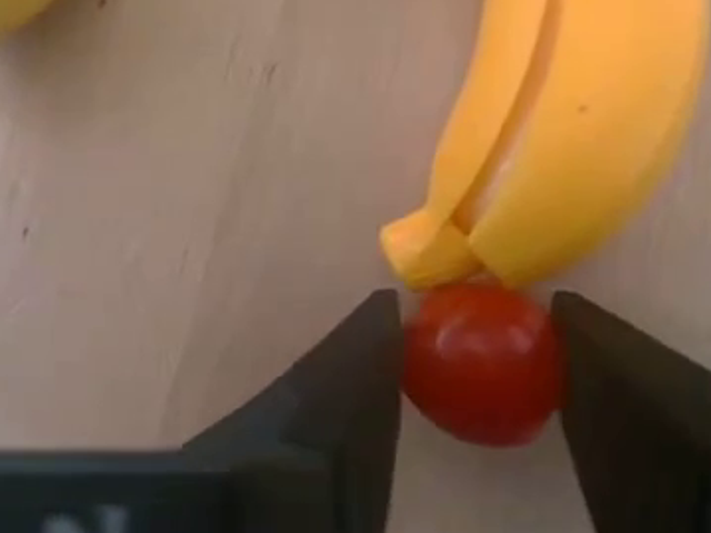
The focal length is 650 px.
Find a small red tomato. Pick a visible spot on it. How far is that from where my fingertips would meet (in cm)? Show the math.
Where the fingertips would meet: at (464, 333), depth ≈ 10.9 cm
Small red tomato: at (478, 361), depth ≈ 9.4 cm
Ahead = object depth − fingertip depth = 9.4 − 10.9 = -1.5 cm
Right of the fingertips ≈ 0.1 cm
Down from the fingertips ≈ 0.2 cm
Total distance = √(ahead² + right² + down²) = √((-1.5)² + 0.1² + 0.2²) = 1.5 cm
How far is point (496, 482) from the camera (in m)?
0.11
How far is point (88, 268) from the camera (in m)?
0.12
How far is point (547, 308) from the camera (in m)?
0.11
